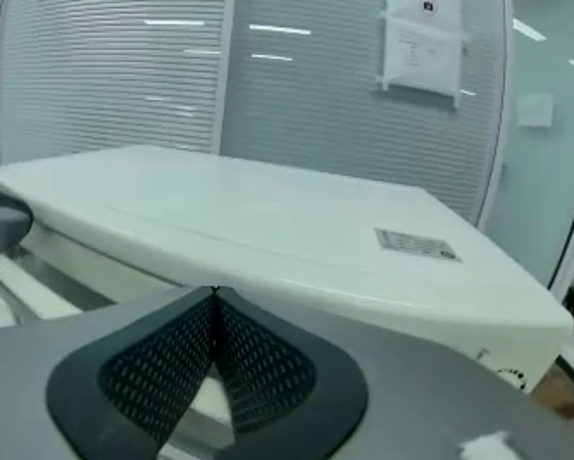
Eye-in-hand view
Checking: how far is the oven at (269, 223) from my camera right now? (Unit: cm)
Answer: 15.6cm.
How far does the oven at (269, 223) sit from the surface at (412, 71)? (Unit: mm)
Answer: 909mm.
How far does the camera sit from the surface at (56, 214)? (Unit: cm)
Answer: 11.6cm.
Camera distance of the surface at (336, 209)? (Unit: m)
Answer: 0.194m.
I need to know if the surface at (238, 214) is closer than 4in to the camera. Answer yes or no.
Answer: No.
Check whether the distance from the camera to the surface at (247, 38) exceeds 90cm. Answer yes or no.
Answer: No.
